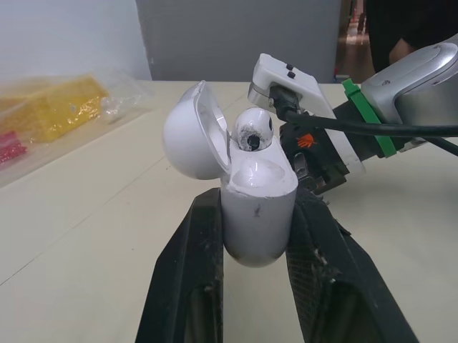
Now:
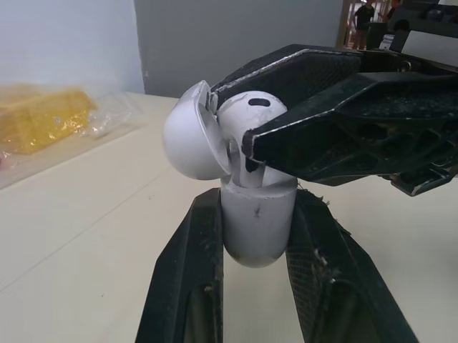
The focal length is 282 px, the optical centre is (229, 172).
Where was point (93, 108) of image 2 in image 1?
[104, 95]
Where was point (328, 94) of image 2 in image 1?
moved
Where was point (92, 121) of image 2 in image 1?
[105, 106]
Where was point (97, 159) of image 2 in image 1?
[115, 140]
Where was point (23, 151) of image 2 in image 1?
[45, 137]
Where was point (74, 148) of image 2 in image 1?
[92, 132]
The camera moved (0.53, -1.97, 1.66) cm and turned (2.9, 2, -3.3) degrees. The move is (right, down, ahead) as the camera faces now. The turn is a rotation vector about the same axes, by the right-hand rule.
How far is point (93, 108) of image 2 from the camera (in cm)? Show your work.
Same point in image 1: (104, 95)
Lens distortion: small
With the camera's turn undone = (104, 95) rotated by (-2.9, -2, 3.3) degrees = (98, 102)
Shift in y = 102 - 108 = -6 px, too small to triangulate
Depth by eye ≈ 54.6 cm
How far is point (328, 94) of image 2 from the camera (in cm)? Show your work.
Same point in image 1: it moved, so can't triangulate
Depth by eye ≈ 6.7 cm
